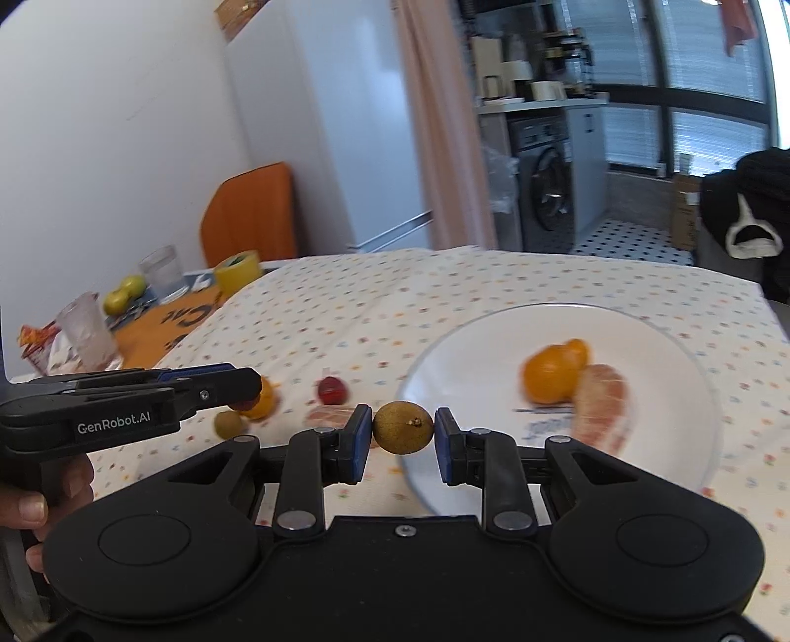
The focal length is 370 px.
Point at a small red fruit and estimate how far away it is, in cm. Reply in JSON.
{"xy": [333, 393], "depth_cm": 29.0}
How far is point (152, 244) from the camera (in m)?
1.080
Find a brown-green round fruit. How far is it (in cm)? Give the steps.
Location: (401, 424)
Edge pixels: (403, 401), (403, 454)
Span in the image = 454 - 401 = 53 px
True span ≈ 2.0 cm
Depth = focal length * true span / span in the image = 370 * 2.0 / 53 = 14.0 cm
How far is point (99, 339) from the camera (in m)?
0.410
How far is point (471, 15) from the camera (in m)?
1.163
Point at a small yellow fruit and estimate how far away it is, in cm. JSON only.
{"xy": [116, 301], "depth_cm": 63.2}
